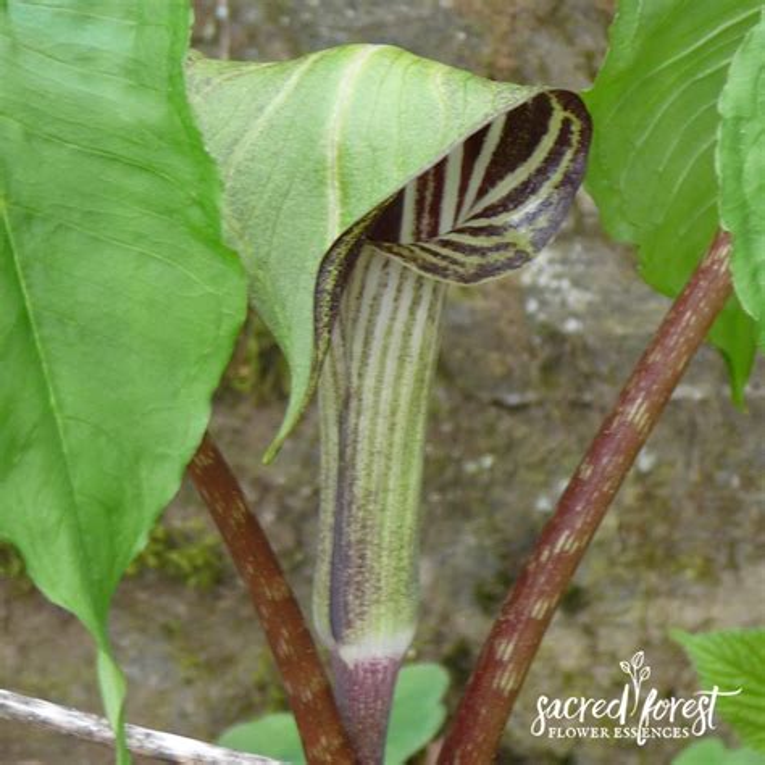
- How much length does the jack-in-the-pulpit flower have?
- It comes to about 8.8 centimeters.
